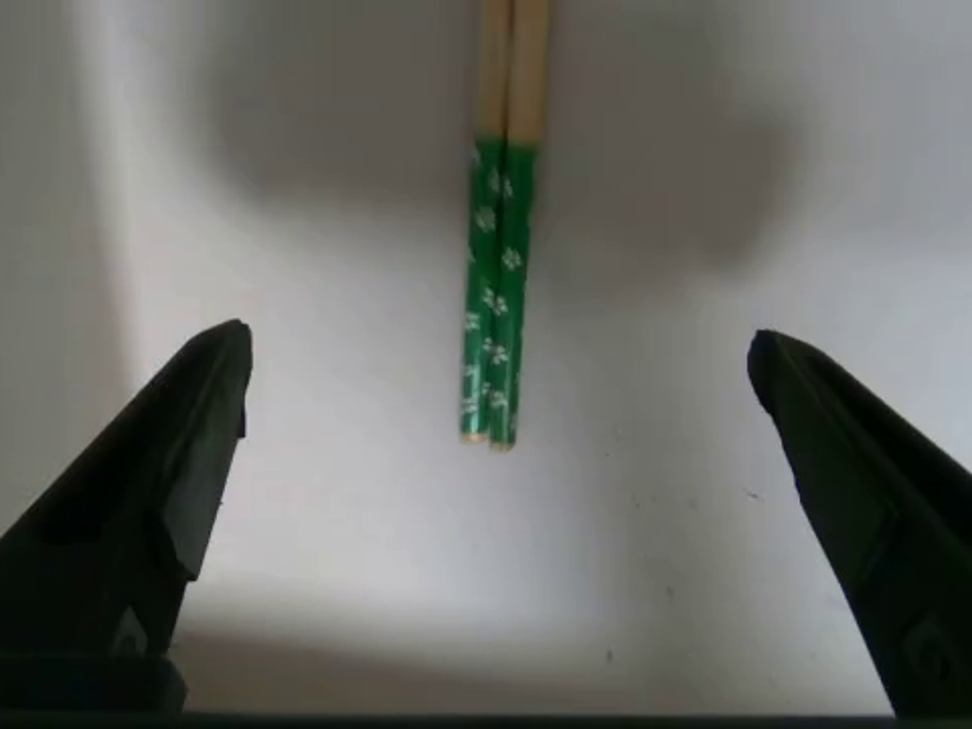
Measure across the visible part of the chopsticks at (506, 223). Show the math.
Real size: about 1.4 cm
Edges: (469, 221), (532, 225)
Size in pixels = sqrt((532 - 469)^2 + (225 - 221)^2) = 63 px
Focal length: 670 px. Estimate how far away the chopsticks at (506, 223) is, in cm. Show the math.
Distance from the camera = focal length * real size / size in pixels = 670 * 1.4 / 63 = 14.9 cm
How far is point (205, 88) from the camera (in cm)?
15.0
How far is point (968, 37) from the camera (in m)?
0.126
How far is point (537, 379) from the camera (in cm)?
17.2
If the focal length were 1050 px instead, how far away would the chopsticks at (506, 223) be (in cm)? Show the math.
Distance from the camera = focal length * real size / size in pixels = 1050 * 1.4 / 63 = 23.3 cm
